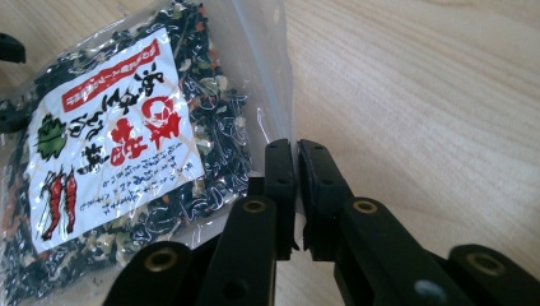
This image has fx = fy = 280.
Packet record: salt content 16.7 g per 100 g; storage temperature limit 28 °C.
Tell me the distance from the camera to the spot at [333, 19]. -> Around 161 millimeters
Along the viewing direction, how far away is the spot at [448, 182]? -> Around 129 millimeters
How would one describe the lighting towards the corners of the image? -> Dimmer, with darkened corners
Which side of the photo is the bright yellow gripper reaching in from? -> The gripper is black, not yellow; it reaches in from the bottom
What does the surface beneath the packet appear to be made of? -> Wood or wood-effect laminate
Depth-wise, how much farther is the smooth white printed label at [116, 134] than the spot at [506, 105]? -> Around 27 millimeters
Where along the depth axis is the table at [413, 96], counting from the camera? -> Around 141 millimeters
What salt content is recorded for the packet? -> 16.7 g per 100 g
